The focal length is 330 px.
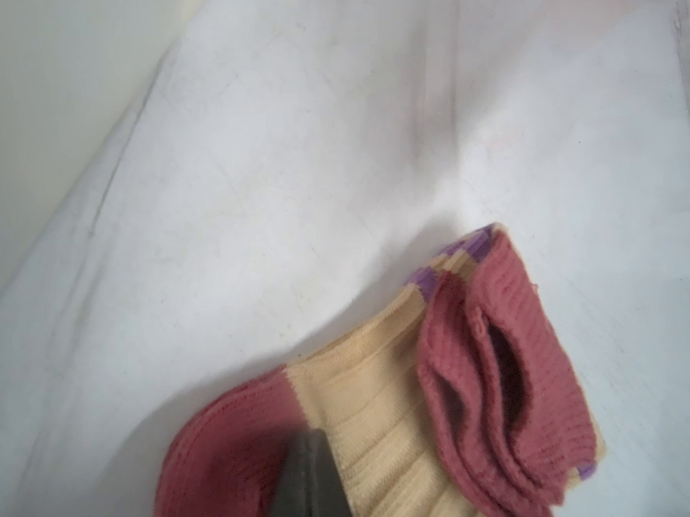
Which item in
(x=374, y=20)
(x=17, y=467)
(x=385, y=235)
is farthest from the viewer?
(x=374, y=20)

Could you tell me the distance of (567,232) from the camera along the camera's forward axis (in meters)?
0.188

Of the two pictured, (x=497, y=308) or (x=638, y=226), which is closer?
(x=497, y=308)

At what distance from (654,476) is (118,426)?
22.9 cm

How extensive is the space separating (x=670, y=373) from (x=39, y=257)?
0.941 feet

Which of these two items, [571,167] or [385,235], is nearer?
[385,235]

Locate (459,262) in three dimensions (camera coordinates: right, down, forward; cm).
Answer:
(4.0, 0.1, 12.2)

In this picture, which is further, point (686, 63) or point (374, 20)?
point (686, 63)

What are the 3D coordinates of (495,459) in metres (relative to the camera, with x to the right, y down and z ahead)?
(0.045, 0.058, 0.107)

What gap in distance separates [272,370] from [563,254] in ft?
0.521

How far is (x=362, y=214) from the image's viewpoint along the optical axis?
0.130 meters

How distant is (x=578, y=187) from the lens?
0.664ft

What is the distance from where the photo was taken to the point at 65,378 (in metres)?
0.078

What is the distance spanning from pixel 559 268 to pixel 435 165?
8.2 centimetres

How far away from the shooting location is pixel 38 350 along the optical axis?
0.252 ft

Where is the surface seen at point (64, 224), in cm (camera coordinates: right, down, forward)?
(-7.8, -0.9, 8.5)

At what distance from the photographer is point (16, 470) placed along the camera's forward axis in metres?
0.070

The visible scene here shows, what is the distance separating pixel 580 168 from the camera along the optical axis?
0.681 feet

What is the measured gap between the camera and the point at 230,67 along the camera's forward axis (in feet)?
0.391

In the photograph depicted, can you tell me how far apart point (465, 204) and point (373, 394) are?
93 mm

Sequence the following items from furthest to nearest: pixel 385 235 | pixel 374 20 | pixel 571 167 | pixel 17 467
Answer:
pixel 571 167 → pixel 374 20 → pixel 385 235 → pixel 17 467

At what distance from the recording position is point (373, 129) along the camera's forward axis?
143 millimetres

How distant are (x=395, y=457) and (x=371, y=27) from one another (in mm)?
167
